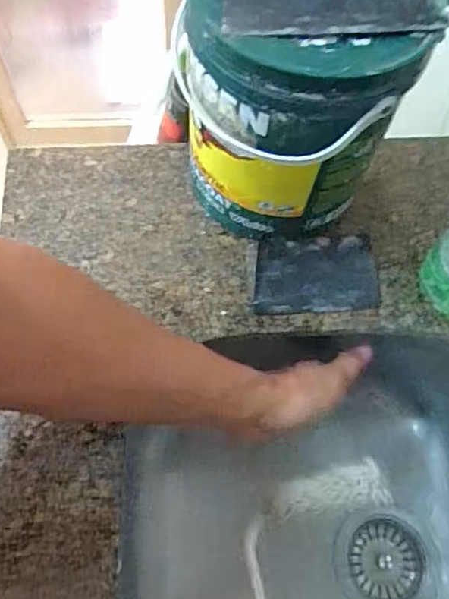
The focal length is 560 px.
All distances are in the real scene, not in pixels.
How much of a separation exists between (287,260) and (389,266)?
0.10 metres

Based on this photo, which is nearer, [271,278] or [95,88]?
[271,278]

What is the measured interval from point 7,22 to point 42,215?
135.4cm

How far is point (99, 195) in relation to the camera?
1.712 ft

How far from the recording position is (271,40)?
33.0 centimetres

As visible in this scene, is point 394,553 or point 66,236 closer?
point 66,236

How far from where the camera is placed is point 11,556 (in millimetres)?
411

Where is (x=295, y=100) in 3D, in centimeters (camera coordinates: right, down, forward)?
(4.4, -12.4, 34.1)

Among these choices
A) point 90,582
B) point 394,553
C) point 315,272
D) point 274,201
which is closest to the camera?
point 90,582

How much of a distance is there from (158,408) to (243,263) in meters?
0.16

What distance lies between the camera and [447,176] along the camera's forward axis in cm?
54.5

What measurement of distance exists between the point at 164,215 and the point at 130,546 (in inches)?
12.95

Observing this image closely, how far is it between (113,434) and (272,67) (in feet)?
0.96

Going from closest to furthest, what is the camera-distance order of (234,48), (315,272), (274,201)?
(234,48) < (274,201) < (315,272)

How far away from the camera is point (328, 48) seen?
0.34 meters

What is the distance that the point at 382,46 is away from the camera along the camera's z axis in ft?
1.10

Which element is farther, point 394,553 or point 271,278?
point 394,553

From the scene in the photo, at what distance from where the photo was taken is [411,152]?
0.56 m

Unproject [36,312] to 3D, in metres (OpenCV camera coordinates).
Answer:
(-0.113, 0.007, 0.338)

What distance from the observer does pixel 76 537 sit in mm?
417

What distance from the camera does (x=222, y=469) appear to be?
2.065 feet

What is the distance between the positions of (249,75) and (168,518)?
0.46 metres

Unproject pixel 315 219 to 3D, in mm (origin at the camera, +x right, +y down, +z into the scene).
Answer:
(79, -71, 486)
